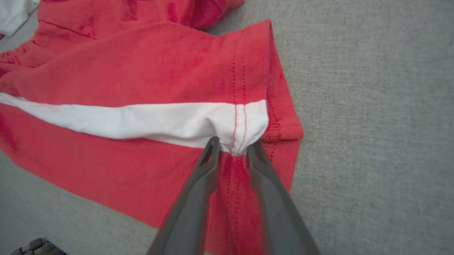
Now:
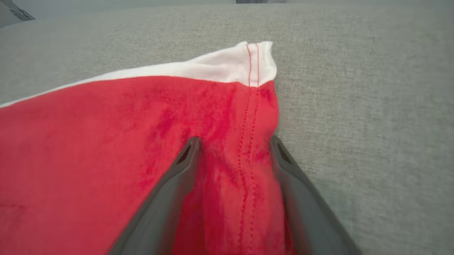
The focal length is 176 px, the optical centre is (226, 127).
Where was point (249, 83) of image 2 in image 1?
out of view
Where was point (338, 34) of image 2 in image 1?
out of view
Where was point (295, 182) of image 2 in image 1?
on the gripper
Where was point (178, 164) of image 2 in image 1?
on the gripper
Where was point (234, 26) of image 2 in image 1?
out of view
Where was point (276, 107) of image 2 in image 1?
out of view
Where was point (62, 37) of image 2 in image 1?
out of view
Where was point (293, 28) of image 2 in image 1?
out of view
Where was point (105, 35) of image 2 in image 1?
out of view
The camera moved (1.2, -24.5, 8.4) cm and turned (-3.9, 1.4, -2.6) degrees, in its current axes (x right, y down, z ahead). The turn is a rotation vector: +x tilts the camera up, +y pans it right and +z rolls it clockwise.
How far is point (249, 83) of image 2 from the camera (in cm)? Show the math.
In image 1: out of view, so can't triangulate
Estimated depth ≈ 11.1 cm
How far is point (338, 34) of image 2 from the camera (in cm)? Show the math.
In image 1: out of view, so can't triangulate
Estimated depth ≈ 12.7 cm
